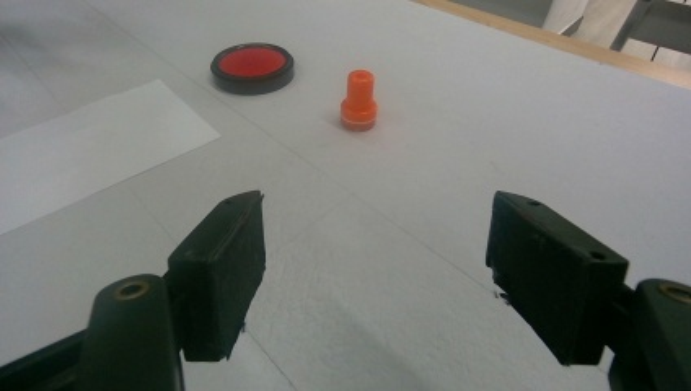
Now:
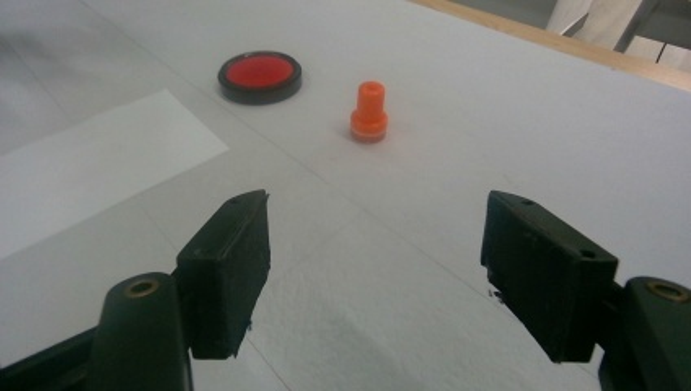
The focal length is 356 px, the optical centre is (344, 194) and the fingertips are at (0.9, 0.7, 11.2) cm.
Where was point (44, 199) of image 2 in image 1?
[34, 183]
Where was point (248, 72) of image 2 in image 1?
[240, 63]
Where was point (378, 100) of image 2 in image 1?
[368, 88]
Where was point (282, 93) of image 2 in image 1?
[274, 84]
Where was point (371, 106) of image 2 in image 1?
[360, 93]
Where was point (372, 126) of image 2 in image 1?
[361, 114]
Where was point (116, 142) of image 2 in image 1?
[108, 129]
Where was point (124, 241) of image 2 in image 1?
[114, 223]
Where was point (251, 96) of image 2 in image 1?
[243, 86]
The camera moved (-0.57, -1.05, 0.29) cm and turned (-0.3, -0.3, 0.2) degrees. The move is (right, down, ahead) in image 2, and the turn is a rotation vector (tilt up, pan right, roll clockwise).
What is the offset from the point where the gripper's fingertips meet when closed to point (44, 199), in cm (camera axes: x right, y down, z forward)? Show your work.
Same point in image 1: (34, 183)
Lens distortion: small
Corrected for the turn = (34, 183) rotated by (0.3, 0.3, -0.2) degrees = (37, 182)
Parallax in y = 182 - 199 = -17 px
Pixels from centre = 182 - 194 = -12 px
Depth = (focal length * move down - pixels from centre * move ahead) / parallax = (356 * (-1.05) - (-12) * 0.29) / (-17) = (-373.8 - (-3.48)) / (-17) = -370.32 / (-17) = 21.8 cm
Right of the camera ≈ -18.6 cm
Down from the camera ≈ 0.3 cm
From the fingertips = (right, down, depth) - fingertips = (-18.6, 0.3, 21.8) - (0.9, 0.7, 11.2) = (-19.5, -0.4, 10.6) cm
Between the fingers? no
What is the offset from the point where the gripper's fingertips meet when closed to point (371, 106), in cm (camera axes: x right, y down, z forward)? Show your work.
Same point in image 1: (360, 93)
Lens distortion: small
Corrected for the turn = (360, 93) rotated by (0.3, 0.3, -0.2) degrees = (362, 91)
Parallax in y = 91 - 106 = -15 px
Pixels from centre = 91 - 194 = -103 px
Depth = (focal length * move down - pixels from centre * move ahead) / parallax = (356 * (-1.05) - (-103) * 0.29) / (-15) = (-373.8 - (-29.87)) / (-15) = -343.93 / (-15) = 22.9 cm
Right of the camera = (x - centre x) * depth / focal length = (371 - 344) * 22.9 / 356 = 1.7 cm
Down from the camera = (y - centre y) * depth / focal length = (106 - 194) * 22.9 / 356 = -5.7 cm
From the fingertips = (right, down, depth) - fingertips = (1.7, -5.7, 22.9) - (0.9, 0.7, 11.2) = (0.8, -6.4, 11.7) cm
Between the fingers? no
